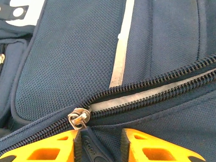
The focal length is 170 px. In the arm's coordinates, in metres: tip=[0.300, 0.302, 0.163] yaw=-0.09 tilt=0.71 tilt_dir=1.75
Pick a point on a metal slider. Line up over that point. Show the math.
Metal slider: at (79, 118)
Going straight down, the gripper lands at: (102, 136)
Error right in the image ≈ -0.009 m
Error up in the image ≈ 0.011 m
Image right, in the arm's axes = (cos(yaw), sin(yaw)) = (cos(-0.09), sin(-0.09)) = (0.996, -0.090)
Image up, in the arm's axes = (-sin(yaw), cos(yaw)) = (0.090, 0.996)
Move = error right · image right + error up · image up = -0.009 · (0.996, -0.090) + 0.011 · (0.090, 0.996) = (-0.008, 0.012) m
Target = tip + move = (0.300, 0.302) + (-0.008, 0.012) = (0.292, 0.314) m
Length of the move = √((-0.008)² + 0.012²) = 0.014 m
Lined up before moving (within 0.02 m)? 0.014 < 0.02, so yes
